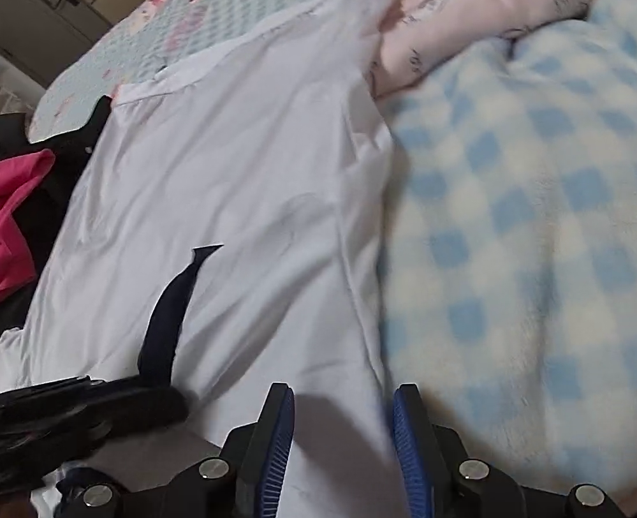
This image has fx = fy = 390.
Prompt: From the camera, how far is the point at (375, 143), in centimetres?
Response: ~16.2 cm.

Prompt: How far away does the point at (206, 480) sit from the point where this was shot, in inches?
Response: ~2.8 in.

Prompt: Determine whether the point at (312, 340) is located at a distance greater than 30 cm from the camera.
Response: No.

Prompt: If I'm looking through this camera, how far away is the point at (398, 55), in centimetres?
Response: ~18.9 cm.

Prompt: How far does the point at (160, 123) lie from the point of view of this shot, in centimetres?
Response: ~38.4 cm.

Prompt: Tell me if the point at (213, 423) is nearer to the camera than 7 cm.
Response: No.

